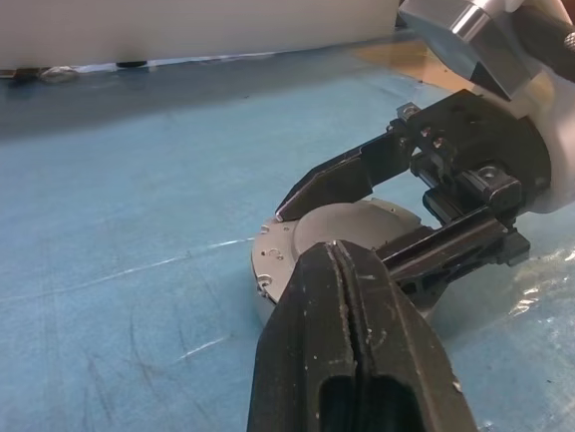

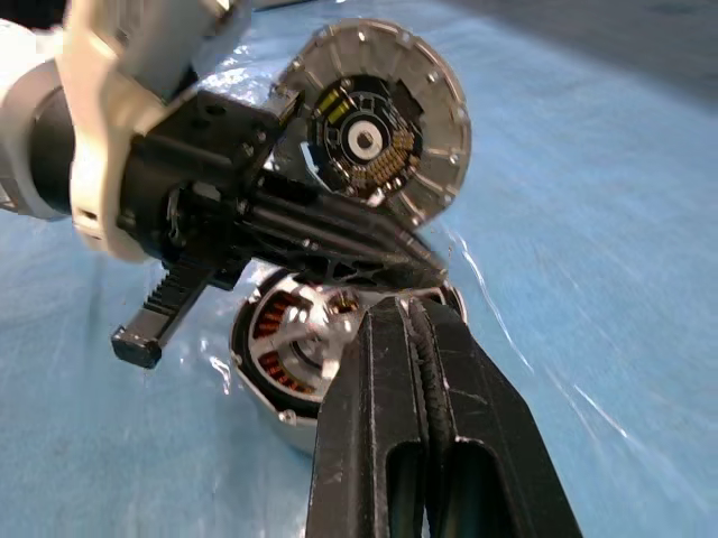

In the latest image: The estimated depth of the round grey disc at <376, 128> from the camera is 7.1 in.
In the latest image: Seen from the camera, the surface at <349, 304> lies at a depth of 6.8 in.
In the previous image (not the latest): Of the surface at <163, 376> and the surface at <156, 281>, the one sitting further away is the surface at <156, 281>.
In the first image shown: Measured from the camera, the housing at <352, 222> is 7.3 in away.
